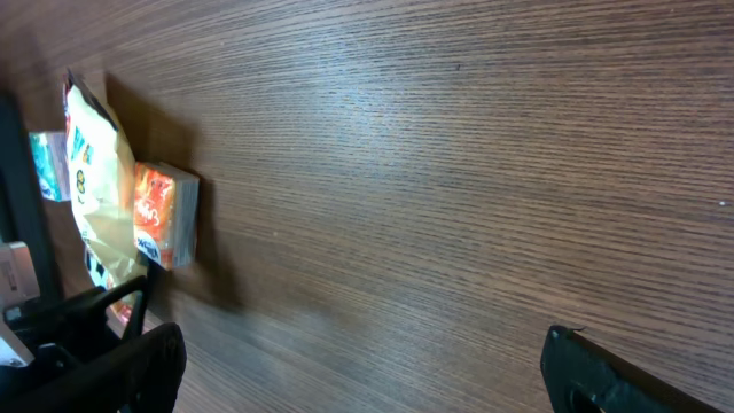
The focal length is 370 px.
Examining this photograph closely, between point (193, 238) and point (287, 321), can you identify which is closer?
point (287, 321)

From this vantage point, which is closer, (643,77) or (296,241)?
(643,77)

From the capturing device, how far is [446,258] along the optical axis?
0.187m

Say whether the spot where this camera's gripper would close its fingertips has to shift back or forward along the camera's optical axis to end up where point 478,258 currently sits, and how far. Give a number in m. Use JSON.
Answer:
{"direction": "forward", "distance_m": 0.083}

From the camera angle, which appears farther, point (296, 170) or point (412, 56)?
point (296, 170)

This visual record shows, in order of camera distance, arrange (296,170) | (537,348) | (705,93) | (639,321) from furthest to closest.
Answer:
(296,170)
(537,348)
(639,321)
(705,93)

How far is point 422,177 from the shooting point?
186 millimetres

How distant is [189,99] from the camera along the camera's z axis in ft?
0.905

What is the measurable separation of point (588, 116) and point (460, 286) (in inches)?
3.72

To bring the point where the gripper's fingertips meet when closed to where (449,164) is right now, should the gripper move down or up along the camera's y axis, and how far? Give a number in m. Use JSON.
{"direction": "up", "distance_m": 0.054}

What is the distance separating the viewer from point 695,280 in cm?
13.5

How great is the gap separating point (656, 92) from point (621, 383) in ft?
0.370

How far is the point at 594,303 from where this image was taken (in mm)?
154

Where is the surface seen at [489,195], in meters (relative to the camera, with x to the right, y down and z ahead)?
(0.057, -0.005, 0.170)

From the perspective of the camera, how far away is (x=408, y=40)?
0.176m

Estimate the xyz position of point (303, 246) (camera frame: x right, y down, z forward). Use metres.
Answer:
(-0.039, 0.026, 0.240)

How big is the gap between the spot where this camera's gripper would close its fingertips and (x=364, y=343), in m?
0.142

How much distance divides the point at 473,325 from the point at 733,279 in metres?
0.100

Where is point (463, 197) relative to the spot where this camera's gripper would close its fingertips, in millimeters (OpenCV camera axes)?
(48, -39, 81)

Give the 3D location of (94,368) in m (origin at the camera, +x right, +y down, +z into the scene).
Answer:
(-0.050, 0.030, 0.068)

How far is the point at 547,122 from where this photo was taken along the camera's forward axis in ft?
0.495

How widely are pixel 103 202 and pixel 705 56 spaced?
35.4 cm

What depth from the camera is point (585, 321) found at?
0.157 m

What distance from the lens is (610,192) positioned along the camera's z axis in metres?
0.144

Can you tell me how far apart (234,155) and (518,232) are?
7.52 inches

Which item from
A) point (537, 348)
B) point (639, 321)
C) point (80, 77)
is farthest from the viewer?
point (80, 77)

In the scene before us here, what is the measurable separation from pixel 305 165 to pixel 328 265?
0.063 meters
